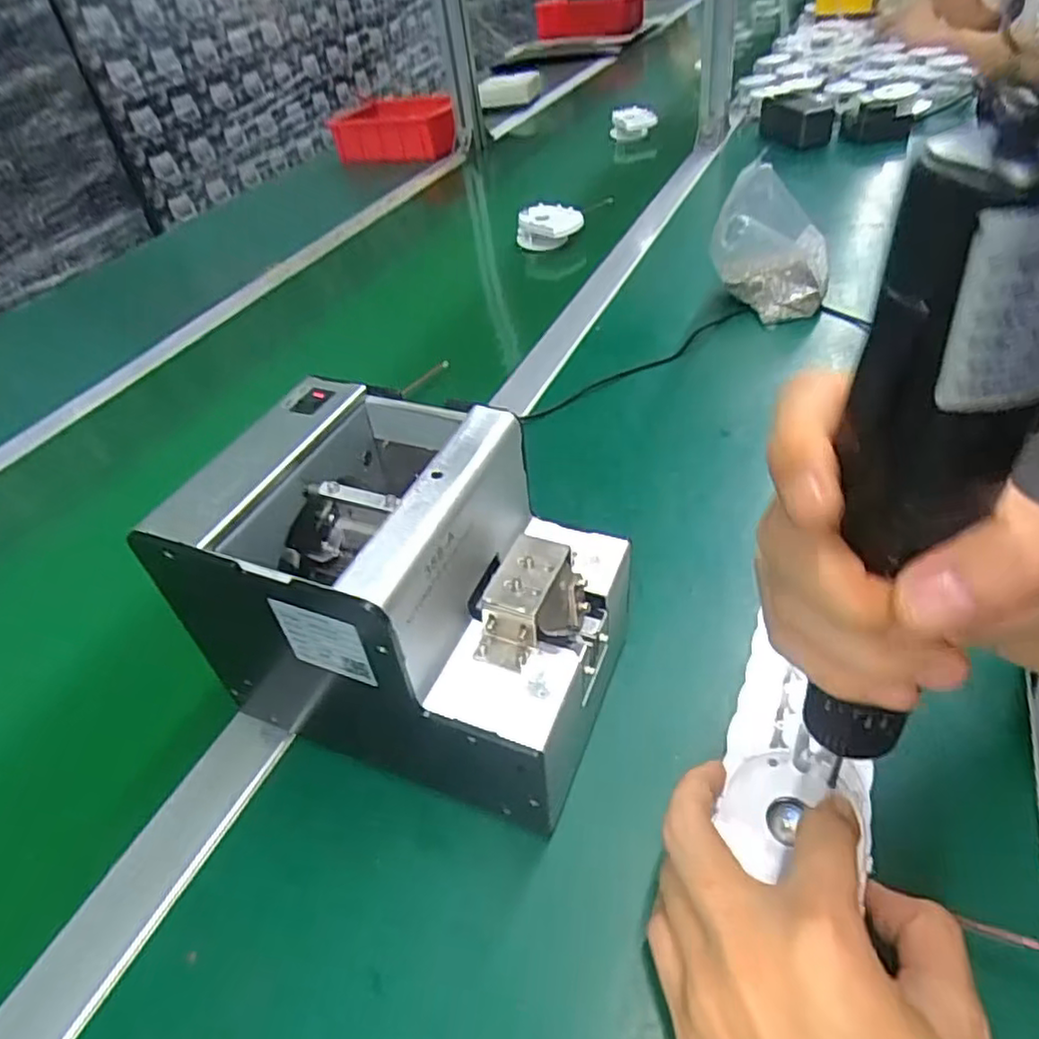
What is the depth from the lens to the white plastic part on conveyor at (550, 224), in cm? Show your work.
Edges: (517, 226), (583, 226)
True size across the line of sight: about 8.8 cm
Size in pixels = 583 - 517 = 66 px
Focal length: about 670 px
Depth = focal length * true size / size in pixels = 670 * 8.8 / 66 = 89.3 cm
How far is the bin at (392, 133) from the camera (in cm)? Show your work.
Edges: (329, 131), (456, 125)
True size across the line of sight: about 26.3 cm
Size in pixels = sqrt((456 - 329)^2 + (131 - 125)^2) = 127 px
Depth = focal length * true size / size in pixels = 670 * 26.3 / 127 = 138.7 cm
